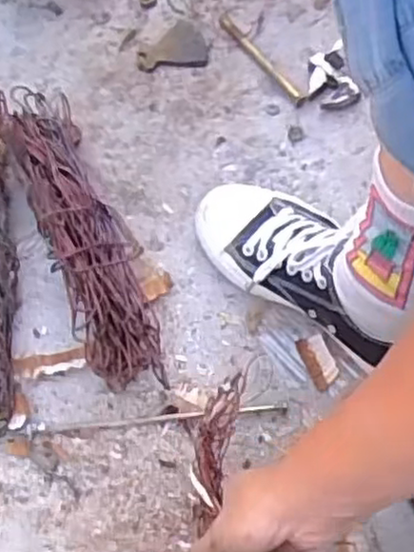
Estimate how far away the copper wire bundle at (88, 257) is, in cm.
63.6
